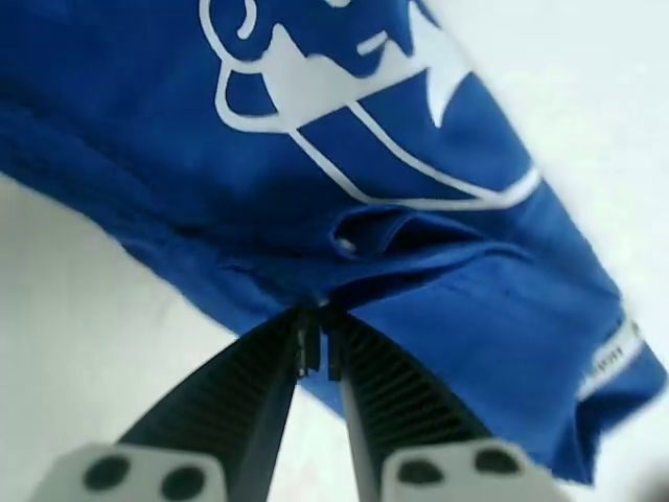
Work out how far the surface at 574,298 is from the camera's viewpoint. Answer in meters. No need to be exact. 0.16 meters from the camera.
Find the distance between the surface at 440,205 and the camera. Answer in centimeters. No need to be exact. Close to 16 centimeters.
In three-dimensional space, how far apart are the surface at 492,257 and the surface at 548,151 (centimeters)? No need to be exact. That's roughly 5 centimeters.
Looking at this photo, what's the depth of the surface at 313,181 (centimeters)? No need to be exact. I'd estimate 16 centimeters.
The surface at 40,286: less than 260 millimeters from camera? yes
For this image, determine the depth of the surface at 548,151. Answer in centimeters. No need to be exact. It's about 16 centimeters away.
